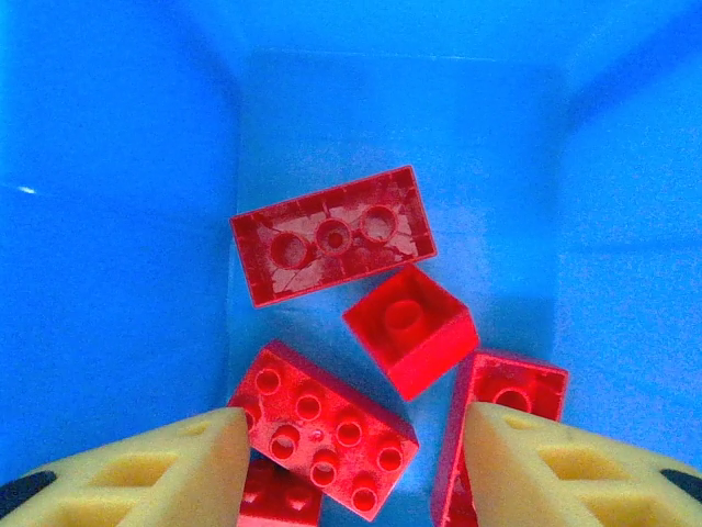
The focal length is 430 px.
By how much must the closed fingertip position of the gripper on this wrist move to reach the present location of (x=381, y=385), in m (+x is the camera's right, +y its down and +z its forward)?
(0.010, 0.011, 0.070)

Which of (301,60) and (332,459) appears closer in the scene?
(332,459)

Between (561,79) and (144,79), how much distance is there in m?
0.14

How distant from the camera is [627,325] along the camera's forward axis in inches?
4.86

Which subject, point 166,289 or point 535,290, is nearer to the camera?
point 166,289

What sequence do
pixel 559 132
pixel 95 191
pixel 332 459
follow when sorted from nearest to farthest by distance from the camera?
pixel 95 191, pixel 332 459, pixel 559 132

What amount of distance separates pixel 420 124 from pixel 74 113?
12.0 cm

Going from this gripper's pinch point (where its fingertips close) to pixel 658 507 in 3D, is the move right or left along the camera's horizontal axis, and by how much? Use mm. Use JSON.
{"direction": "right", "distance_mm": 40}

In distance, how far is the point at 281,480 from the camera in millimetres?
144

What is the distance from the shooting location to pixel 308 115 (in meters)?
0.17

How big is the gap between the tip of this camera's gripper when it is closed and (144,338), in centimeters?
5.6

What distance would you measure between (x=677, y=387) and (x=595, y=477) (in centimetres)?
5.3

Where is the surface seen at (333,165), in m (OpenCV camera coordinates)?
(-0.007, -0.038, 0.165)

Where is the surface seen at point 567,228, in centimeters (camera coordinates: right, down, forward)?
(8.0, -1.3, 15.8)

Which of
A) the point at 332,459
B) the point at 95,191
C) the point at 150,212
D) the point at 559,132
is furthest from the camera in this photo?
the point at 559,132

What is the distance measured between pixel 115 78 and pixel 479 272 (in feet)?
0.43

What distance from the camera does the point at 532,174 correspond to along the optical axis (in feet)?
0.54

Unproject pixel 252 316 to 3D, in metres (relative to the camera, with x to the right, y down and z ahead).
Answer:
(-0.038, 0.020, 0.164)

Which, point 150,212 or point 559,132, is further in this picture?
point 559,132

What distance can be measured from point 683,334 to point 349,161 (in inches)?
4.60

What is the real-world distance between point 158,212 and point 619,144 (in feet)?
0.44

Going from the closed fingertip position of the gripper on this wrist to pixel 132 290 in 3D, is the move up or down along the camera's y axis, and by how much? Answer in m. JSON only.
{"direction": "up", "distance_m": 0.029}

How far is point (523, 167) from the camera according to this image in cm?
16.3

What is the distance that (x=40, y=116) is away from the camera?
0.07 meters

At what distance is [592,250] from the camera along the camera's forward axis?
14.2 centimetres

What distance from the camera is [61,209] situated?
74 millimetres

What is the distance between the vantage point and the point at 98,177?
8.3cm
